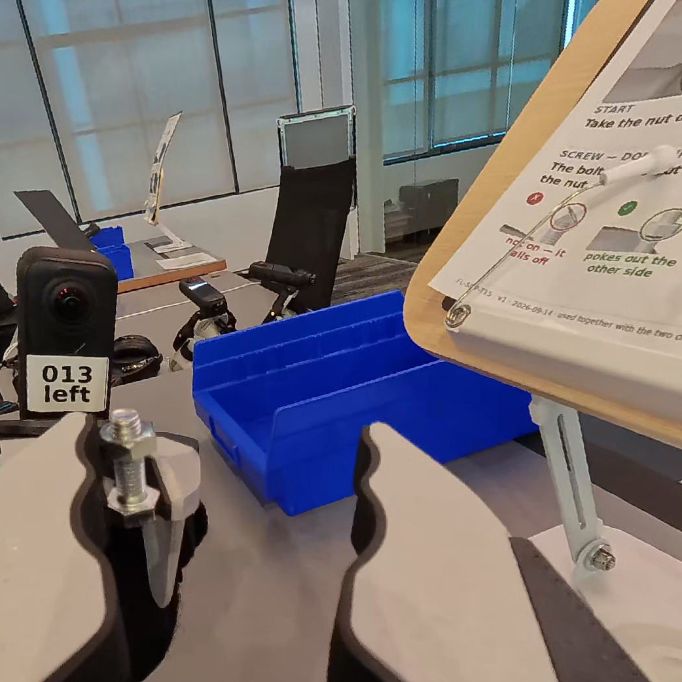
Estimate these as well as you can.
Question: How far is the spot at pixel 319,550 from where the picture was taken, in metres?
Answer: 0.36m

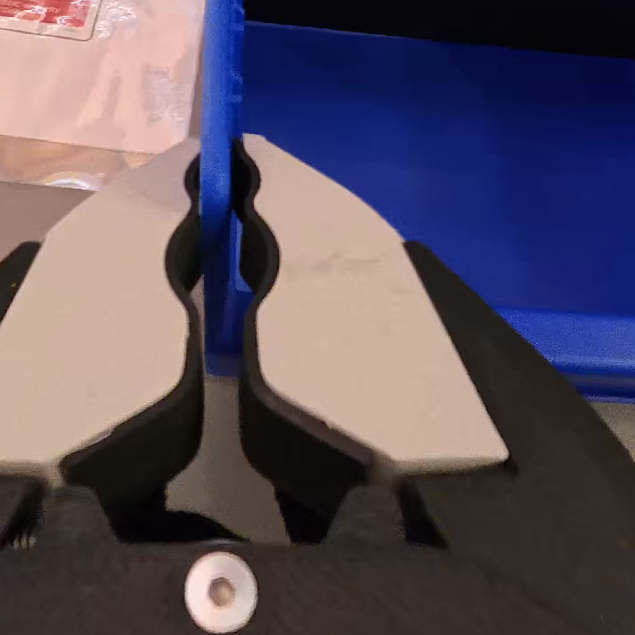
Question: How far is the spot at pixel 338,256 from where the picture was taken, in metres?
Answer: 0.09m

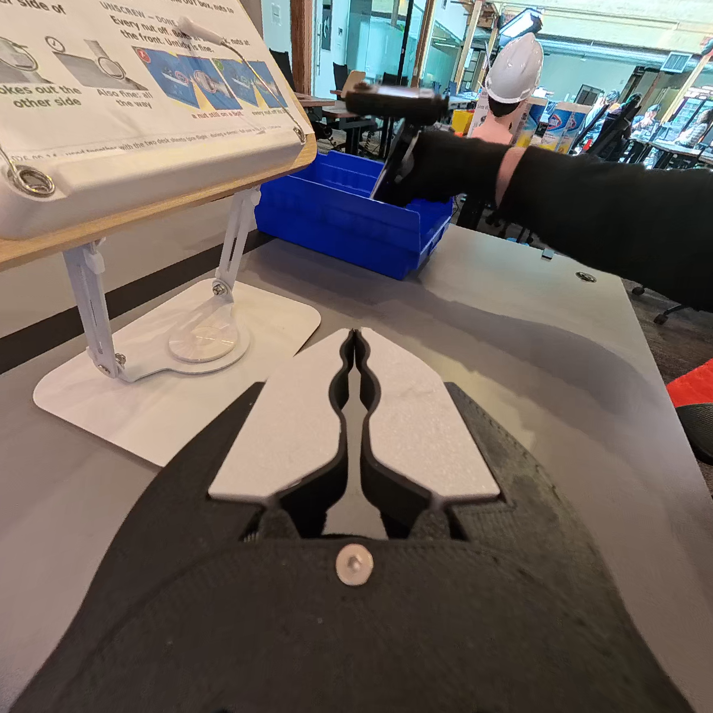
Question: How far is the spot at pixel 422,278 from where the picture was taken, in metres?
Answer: 0.47m

